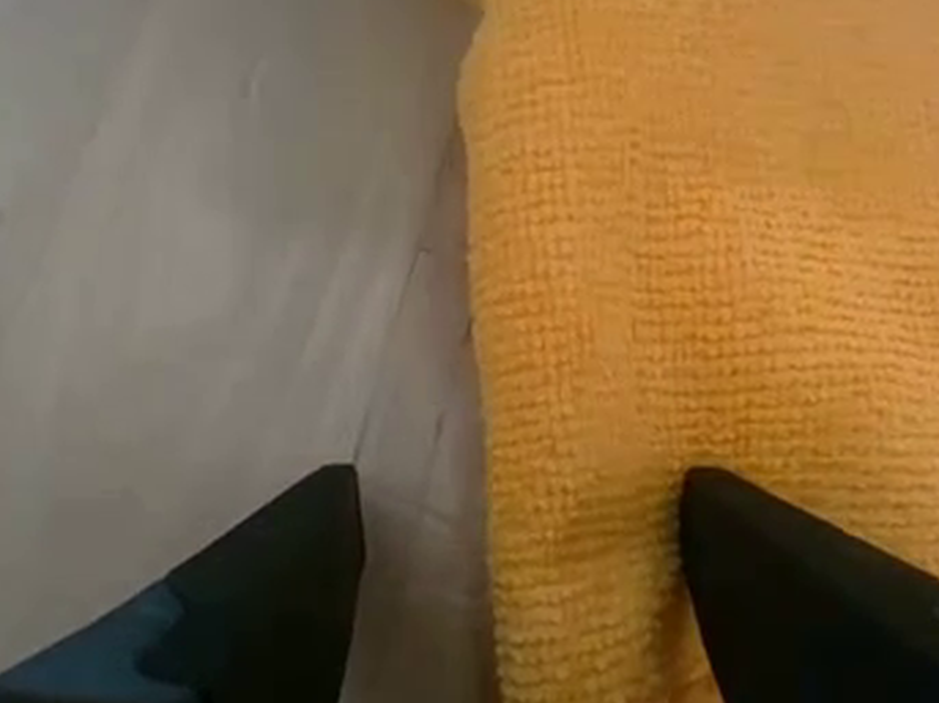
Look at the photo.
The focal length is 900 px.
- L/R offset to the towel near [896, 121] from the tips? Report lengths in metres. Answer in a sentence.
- The sideways correction needed to align the end effector with the towel is 0.049 metres right.
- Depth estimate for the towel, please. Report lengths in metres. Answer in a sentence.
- Relative to the camera, the towel sits at a depth of 0.120 metres.
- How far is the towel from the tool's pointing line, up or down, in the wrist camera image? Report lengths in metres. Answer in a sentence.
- Aligning the fingers with the towel, as seen in the wrist camera, takes a vertical move of 0.046 metres up.
